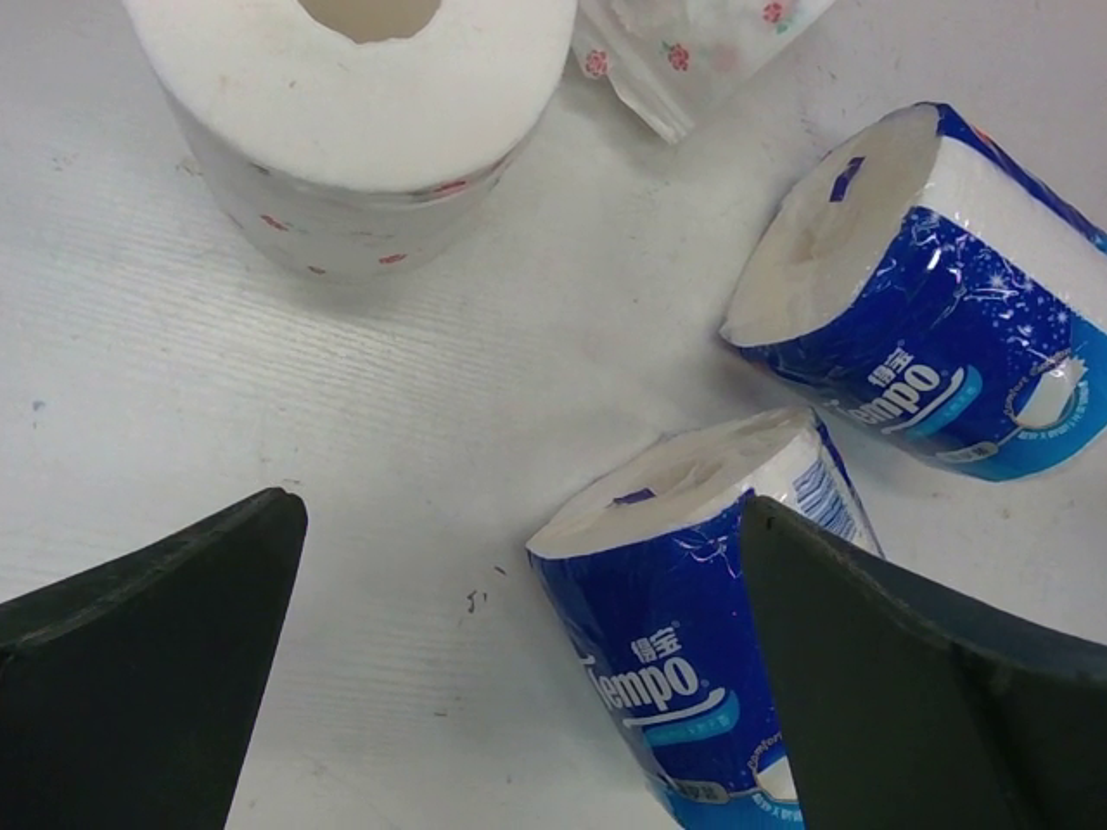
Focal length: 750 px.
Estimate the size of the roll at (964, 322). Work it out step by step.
Physical span ≈ 14.5 cm
Endpoints: (792, 189), (1103, 429)
Apparent span = √((1103 − 792)² + (429 − 189)²) = 393 px
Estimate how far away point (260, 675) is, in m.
0.130
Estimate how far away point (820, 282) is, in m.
0.256
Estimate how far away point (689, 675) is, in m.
0.216
